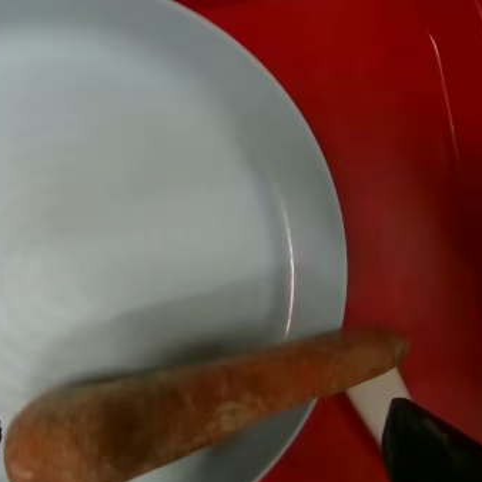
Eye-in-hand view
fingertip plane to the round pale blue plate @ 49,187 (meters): 0.079
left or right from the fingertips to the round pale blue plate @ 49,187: left
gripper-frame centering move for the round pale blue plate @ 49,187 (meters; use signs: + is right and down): (-0.047, -0.025)
